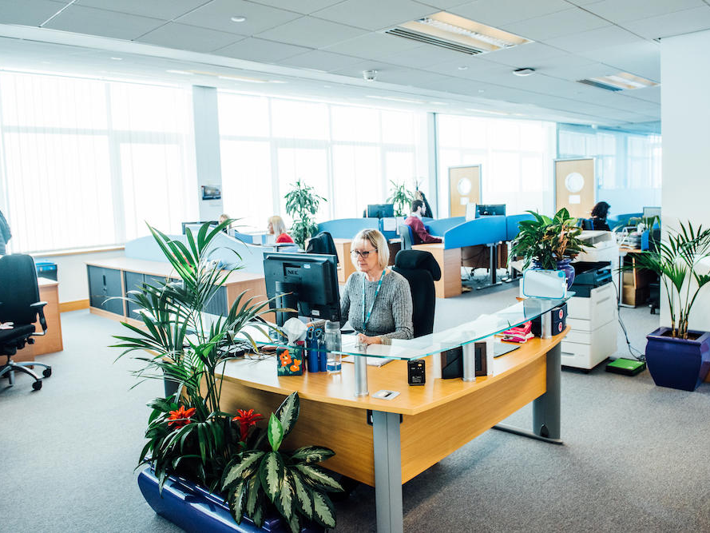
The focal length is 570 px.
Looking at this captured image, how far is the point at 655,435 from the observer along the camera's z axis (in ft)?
10.8

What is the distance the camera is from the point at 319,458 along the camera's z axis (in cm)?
222

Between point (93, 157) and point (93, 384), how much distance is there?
14.0 feet

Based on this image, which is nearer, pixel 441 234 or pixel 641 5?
pixel 641 5

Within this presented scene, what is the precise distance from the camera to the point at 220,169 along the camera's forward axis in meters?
8.45

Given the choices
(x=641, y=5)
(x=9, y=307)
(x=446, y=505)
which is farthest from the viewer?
(x=9, y=307)

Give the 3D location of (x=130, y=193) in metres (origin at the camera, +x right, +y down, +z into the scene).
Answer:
(-3.17, -1.03, 8.10)

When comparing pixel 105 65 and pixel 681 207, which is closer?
pixel 681 207

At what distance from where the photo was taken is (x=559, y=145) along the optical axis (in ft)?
45.8

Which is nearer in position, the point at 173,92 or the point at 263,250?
the point at 263,250

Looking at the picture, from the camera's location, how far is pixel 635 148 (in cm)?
1590

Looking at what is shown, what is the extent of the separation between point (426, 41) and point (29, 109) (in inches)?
206

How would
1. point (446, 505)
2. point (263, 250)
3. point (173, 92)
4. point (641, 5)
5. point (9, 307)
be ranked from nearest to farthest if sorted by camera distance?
1. point (446, 505)
2. point (641, 5)
3. point (9, 307)
4. point (263, 250)
5. point (173, 92)

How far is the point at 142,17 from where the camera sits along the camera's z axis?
13.1ft

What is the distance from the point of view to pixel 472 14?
159 inches

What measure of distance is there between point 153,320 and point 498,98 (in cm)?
739

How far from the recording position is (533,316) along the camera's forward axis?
2.62 metres

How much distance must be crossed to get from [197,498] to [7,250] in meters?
6.05

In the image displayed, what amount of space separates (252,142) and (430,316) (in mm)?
6773

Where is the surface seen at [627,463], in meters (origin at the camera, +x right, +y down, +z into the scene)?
(1.41, 1.02, 2.95)

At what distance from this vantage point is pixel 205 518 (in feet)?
7.40

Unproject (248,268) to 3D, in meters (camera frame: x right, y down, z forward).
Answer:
(-1.08, 0.02, 5.84)

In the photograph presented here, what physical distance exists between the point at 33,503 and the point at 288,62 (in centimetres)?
428
